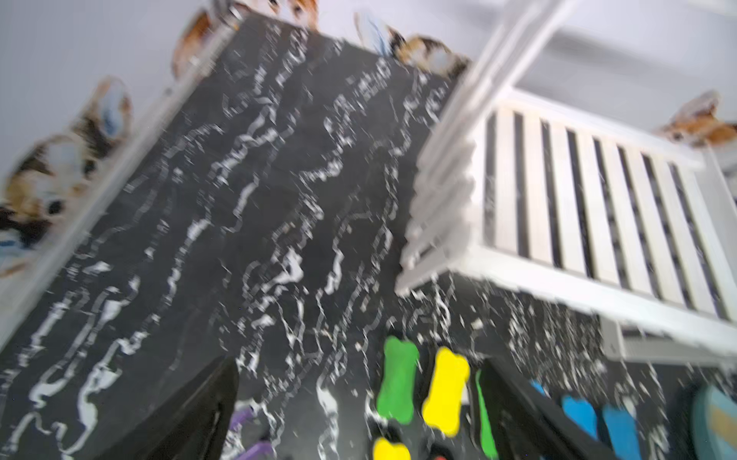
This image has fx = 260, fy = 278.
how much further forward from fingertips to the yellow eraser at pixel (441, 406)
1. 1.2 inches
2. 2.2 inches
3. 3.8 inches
3.
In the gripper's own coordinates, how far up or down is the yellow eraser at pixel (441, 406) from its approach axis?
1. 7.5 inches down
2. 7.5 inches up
1.
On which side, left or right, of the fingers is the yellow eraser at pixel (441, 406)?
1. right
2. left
1.
